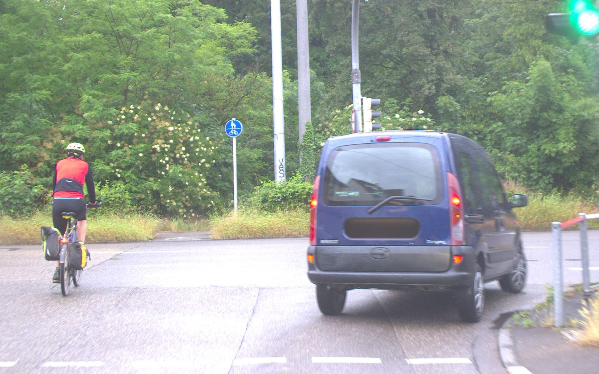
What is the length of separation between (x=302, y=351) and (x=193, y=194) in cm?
2188

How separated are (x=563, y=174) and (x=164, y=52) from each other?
12.9 m

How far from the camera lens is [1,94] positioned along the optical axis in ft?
97.6

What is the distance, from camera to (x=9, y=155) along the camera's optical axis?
29.8m

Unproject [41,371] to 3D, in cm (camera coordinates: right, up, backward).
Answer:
(-190, -139, -792)

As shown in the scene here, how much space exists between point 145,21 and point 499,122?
12.3 meters

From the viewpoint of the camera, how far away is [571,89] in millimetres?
30689

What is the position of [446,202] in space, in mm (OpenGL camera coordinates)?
(1347, -169, -9680)

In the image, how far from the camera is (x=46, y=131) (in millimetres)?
30714

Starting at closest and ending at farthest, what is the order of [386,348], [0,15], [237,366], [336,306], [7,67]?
[237,366] → [386,348] → [336,306] → [7,67] → [0,15]

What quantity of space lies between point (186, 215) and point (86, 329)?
2082 centimetres

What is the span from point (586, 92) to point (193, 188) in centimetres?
1176

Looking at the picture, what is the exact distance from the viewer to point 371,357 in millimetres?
8527

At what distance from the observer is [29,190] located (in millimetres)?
25291

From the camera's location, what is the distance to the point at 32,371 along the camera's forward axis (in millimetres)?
7892

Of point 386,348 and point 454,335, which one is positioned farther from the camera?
point 454,335

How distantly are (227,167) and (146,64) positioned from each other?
3.89m

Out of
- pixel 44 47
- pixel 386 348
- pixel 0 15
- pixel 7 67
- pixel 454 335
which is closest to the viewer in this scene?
pixel 386 348

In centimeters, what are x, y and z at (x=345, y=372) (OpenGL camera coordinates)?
(35, -137, -776)

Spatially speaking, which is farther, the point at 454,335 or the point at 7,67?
the point at 7,67

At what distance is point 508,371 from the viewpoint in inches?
309

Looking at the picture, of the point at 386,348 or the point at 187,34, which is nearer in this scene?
the point at 386,348

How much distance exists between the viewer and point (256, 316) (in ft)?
35.6
